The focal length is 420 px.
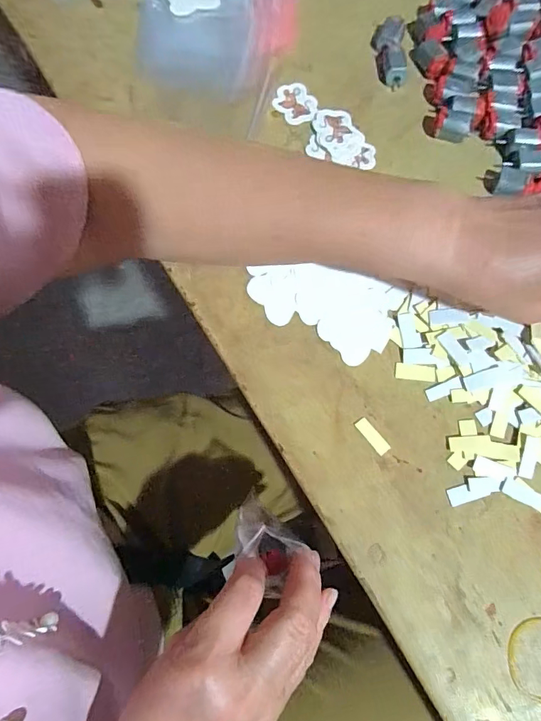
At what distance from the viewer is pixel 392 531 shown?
0.260 m

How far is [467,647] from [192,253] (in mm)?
303

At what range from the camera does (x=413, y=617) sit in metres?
0.236

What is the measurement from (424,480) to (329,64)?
371mm

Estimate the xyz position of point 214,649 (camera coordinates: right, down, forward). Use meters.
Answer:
(-0.027, 0.144, 0.195)

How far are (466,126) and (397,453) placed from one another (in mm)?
271

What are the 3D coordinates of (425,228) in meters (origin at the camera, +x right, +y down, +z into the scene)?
(0.085, -0.067, 0.227)

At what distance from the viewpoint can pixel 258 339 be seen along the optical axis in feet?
1.050

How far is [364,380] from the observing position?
0.986 ft

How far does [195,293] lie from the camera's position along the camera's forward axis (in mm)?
337

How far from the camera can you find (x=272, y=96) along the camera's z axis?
15.68 inches

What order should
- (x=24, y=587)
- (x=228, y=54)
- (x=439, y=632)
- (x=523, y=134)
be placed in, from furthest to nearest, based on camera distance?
1. (x=228, y=54)
2. (x=523, y=134)
3. (x=24, y=587)
4. (x=439, y=632)

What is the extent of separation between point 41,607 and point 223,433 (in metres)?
0.188

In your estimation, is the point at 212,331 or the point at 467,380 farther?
the point at 212,331

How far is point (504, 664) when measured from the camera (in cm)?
22.2

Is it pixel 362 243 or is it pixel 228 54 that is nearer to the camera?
pixel 362 243

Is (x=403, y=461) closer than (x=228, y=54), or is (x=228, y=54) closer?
(x=403, y=461)

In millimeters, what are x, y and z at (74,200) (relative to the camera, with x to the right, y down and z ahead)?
(-102, -82, 257)

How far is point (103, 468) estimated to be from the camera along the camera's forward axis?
404mm

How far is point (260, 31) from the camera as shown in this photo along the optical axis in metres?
0.412

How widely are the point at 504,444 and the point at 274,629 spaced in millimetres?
192

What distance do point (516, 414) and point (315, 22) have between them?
39.4 cm

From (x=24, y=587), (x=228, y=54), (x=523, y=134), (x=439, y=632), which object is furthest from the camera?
(x=228, y=54)
